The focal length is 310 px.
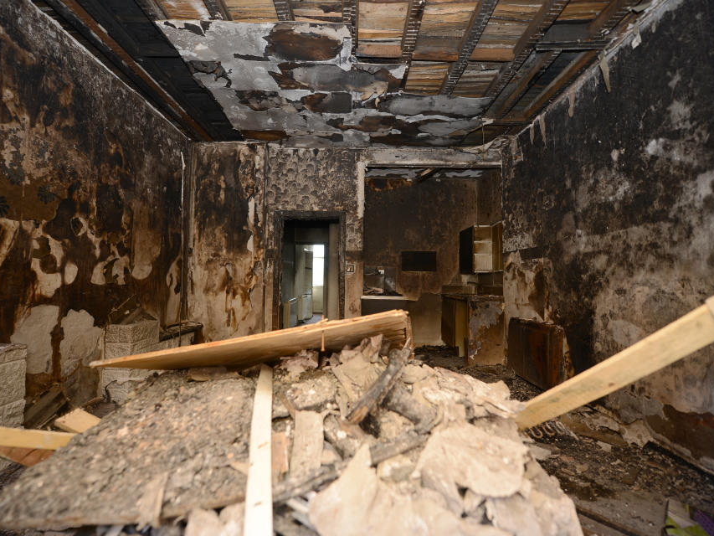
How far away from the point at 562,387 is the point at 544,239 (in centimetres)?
299

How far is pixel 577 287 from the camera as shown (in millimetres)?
3185

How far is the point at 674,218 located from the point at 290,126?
4101 mm

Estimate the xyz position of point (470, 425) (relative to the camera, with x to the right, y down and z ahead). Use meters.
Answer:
(0.50, 0.70, 1.38)

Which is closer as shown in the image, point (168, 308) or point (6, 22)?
point (6, 22)

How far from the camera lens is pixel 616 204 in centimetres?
272

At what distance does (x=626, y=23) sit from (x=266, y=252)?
4532mm

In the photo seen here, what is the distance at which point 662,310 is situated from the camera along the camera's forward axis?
2.33 meters

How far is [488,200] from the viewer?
592 centimetres

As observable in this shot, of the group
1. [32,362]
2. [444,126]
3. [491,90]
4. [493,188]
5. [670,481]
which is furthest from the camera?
[493,188]

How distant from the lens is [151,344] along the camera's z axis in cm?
350

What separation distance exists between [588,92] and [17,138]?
4850mm

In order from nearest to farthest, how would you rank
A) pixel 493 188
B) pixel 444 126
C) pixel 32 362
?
pixel 32 362
pixel 444 126
pixel 493 188

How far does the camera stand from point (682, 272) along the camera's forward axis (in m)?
2.19

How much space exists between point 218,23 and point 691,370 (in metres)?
4.33

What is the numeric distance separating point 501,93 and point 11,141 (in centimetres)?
441

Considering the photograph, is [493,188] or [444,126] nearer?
[444,126]

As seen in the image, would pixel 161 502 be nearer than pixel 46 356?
Yes

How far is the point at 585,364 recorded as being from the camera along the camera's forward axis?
3070 millimetres

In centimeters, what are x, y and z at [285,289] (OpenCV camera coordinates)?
(-171, 51, 739)

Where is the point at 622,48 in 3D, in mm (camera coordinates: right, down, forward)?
(2224, -1843, 2617)

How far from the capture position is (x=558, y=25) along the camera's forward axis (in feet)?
8.34

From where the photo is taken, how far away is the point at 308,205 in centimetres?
486
